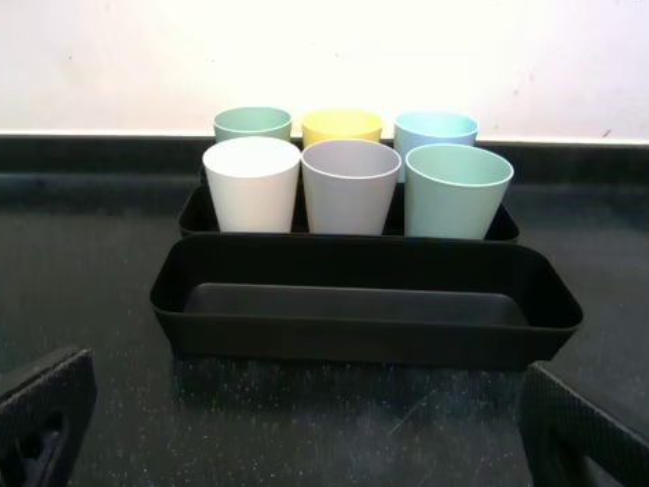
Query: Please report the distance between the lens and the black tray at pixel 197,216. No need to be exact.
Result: about 38 centimeters
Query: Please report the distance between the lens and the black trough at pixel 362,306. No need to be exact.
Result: about 33 centimeters
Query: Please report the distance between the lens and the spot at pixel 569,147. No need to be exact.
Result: about 47 centimeters
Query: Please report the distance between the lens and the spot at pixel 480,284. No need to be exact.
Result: about 34 centimeters
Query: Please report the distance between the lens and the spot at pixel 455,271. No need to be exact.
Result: about 34 centimeters
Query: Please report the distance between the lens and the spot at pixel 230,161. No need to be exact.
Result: about 35 centimeters
